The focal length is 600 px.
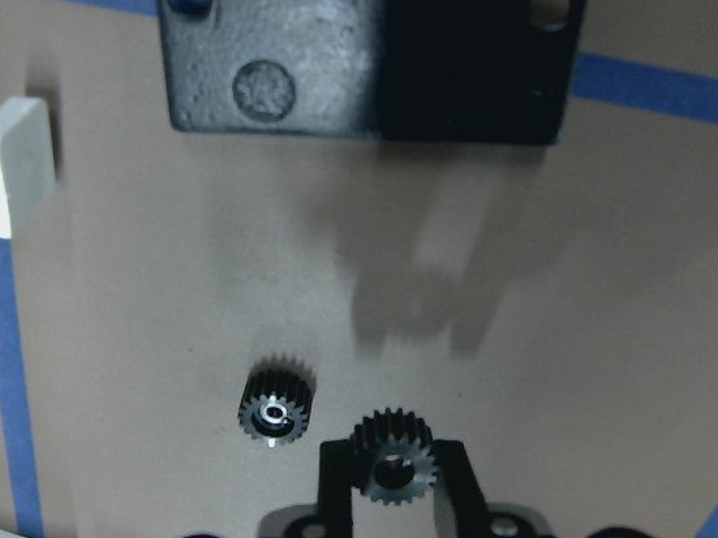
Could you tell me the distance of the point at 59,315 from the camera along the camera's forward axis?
17.7cm

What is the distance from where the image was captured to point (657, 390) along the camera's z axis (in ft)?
0.608

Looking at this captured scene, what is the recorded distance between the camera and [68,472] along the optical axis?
8.29 inches

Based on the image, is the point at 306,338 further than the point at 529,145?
Yes

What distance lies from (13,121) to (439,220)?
103 mm

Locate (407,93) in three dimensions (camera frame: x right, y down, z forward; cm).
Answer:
(1.1, -3.9, 13.2)

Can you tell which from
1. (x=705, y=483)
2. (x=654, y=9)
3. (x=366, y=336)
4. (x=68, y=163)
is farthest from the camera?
(x=705, y=483)

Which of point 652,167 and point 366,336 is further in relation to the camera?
point 366,336

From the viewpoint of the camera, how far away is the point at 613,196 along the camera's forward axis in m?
0.155

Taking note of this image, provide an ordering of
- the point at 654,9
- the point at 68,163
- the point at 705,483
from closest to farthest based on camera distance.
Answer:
the point at 654,9 → the point at 68,163 → the point at 705,483

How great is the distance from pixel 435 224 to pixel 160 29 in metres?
0.081

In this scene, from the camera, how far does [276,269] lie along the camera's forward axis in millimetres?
168

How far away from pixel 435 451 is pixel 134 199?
0.101 metres

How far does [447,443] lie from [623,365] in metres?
0.064

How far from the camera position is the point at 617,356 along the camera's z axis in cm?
17.9

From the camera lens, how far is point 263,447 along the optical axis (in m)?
0.202

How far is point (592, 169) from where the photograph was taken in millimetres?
152

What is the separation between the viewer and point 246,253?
165 millimetres

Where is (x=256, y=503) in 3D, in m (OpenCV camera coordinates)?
(-0.037, 0.084, 0.216)

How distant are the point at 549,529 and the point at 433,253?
0.337 feet

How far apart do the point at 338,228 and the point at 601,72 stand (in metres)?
0.073

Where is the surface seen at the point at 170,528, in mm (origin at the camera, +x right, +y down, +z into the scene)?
(-70, 96, 224)

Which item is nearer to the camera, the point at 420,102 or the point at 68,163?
the point at 420,102
